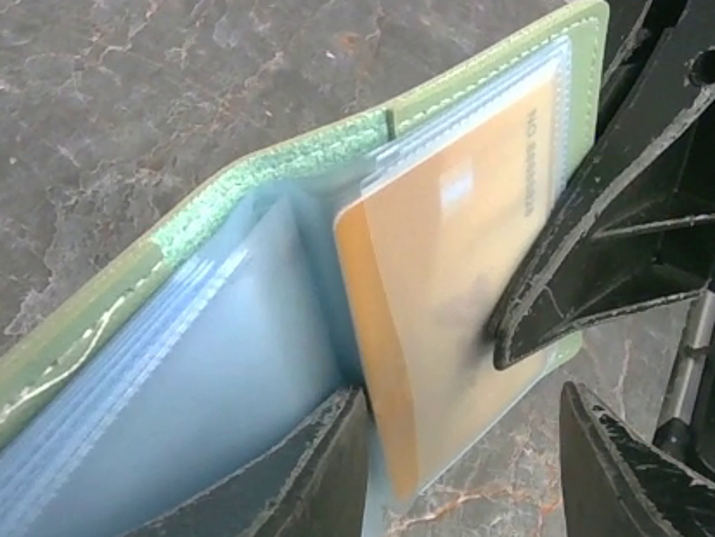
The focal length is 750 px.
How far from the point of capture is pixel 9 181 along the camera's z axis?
306 millimetres

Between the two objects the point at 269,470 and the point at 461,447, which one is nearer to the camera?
the point at 269,470

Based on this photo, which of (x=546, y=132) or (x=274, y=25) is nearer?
(x=546, y=132)

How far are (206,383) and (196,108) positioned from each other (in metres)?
0.282

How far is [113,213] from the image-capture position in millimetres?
316

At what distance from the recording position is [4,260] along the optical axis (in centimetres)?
28.7

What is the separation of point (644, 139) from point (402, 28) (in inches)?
13.84

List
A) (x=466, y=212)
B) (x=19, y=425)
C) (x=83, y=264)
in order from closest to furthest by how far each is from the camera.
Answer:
(x=19, y=425)
(x=466, y=212)
(x=83, y=264)

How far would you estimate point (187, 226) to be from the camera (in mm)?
104

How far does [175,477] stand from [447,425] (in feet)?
0.240

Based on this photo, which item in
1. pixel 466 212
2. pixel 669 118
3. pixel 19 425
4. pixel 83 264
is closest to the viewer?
pixel 19 425

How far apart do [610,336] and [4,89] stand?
12.19 inches

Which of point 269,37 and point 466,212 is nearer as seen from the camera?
point 466,212

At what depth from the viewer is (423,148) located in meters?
0.122

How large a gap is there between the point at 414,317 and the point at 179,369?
0.165ft

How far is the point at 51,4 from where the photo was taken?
0.370 m

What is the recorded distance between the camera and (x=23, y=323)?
0.903 ft

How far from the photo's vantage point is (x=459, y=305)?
0.487ft

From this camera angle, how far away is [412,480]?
16.1 cm

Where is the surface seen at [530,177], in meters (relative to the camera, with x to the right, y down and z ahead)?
(0.035, -0.018, 0.149)

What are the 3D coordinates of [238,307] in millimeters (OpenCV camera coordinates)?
(-16, 6, 109)

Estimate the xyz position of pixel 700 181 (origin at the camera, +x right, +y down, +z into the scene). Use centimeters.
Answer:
(9.1, -2.3, 18.8)

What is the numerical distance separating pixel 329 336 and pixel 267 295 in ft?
0.068
